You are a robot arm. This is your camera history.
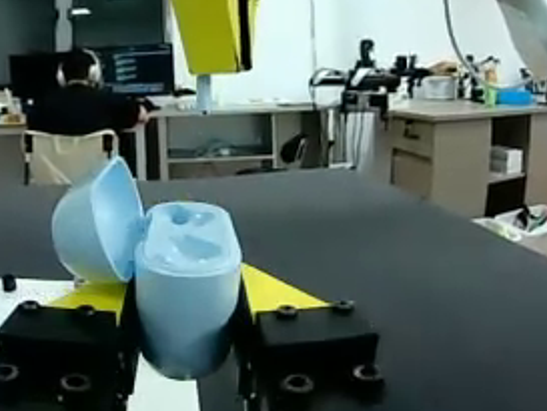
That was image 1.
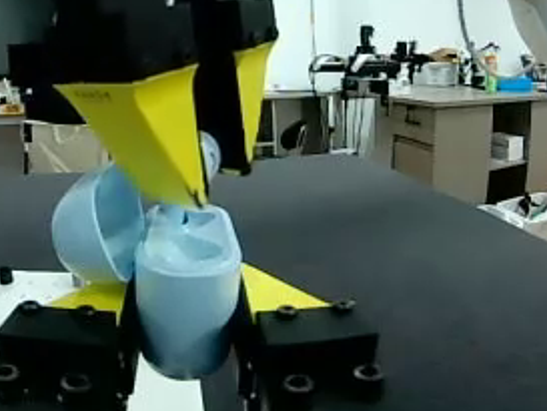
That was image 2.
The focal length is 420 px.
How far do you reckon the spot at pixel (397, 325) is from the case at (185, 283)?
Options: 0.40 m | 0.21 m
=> 0.21 m
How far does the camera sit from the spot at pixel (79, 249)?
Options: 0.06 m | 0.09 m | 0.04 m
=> 0.09 m
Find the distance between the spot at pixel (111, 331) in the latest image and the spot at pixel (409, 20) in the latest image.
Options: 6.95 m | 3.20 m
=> 3.20 m
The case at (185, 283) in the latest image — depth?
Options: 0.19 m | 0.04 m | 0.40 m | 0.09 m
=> 0.09 m
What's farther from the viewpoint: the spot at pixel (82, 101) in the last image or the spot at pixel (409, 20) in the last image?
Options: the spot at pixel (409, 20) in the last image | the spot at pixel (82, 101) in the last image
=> the spot at pixel (409, 20) in the last image
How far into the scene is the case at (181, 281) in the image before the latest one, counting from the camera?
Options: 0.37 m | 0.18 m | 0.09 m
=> 0.09 m
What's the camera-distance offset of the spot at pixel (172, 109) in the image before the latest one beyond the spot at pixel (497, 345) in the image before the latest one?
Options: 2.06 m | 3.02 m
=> 2.06 m
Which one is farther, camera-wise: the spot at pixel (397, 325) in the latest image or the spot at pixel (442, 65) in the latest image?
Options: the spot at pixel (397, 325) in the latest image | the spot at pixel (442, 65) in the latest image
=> the spot at pixel (442, 65) in the latest image
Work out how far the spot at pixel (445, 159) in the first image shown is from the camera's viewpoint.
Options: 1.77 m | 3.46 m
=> 1.77 m
